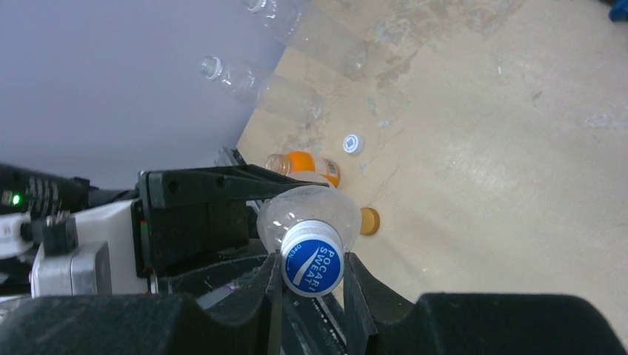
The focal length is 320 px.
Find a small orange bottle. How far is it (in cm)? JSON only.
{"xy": [293, 162], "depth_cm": 45.8}
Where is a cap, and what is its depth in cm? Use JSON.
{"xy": [312, 262], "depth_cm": 14.8}
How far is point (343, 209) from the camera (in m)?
0.19
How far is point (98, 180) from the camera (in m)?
0.67
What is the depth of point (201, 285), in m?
0.21
